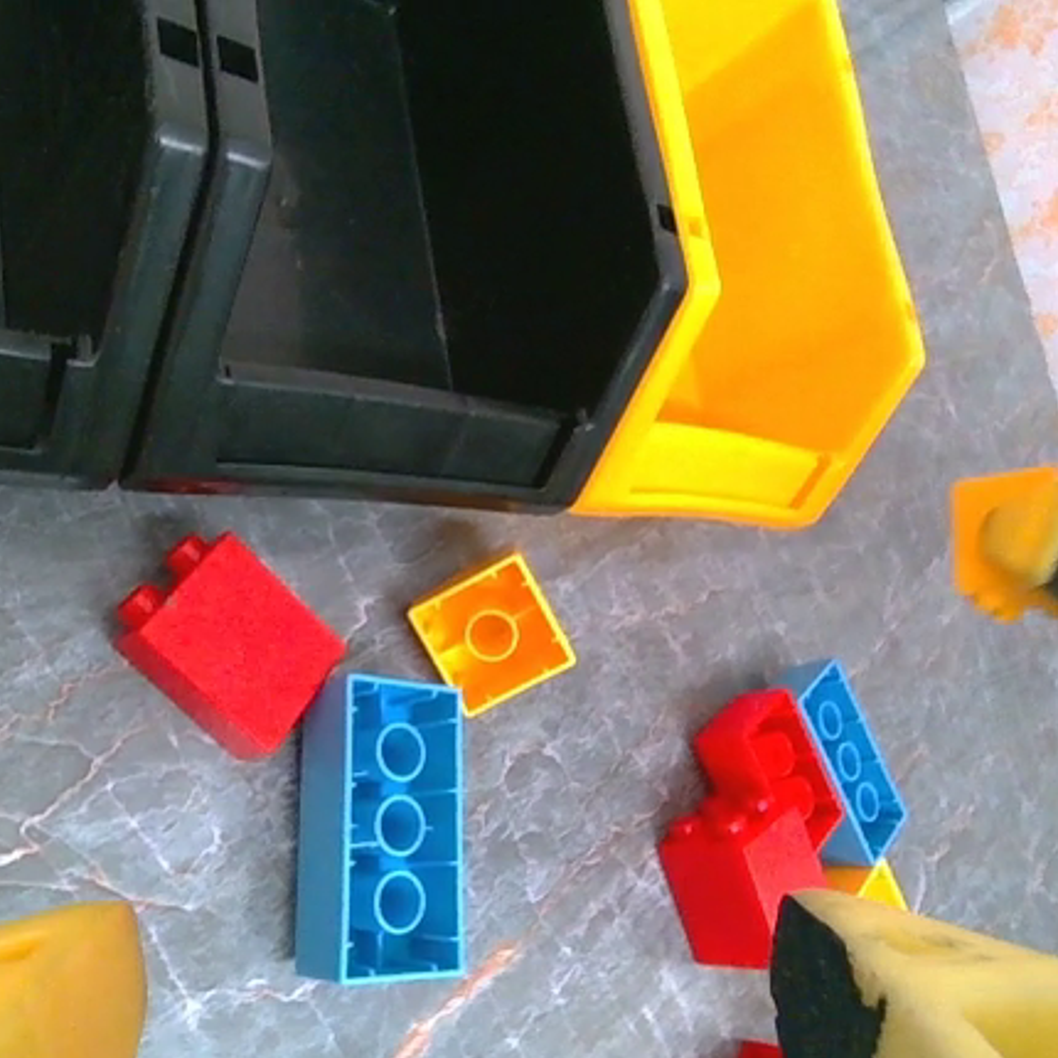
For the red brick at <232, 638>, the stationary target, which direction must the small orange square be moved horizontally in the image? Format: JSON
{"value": "left"}
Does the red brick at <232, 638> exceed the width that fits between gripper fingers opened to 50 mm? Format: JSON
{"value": false}
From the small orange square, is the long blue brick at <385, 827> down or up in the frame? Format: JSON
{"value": "down"}
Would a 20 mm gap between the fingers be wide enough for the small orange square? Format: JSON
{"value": false}
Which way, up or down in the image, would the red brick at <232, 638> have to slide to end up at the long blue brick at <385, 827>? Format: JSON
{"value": "down"}
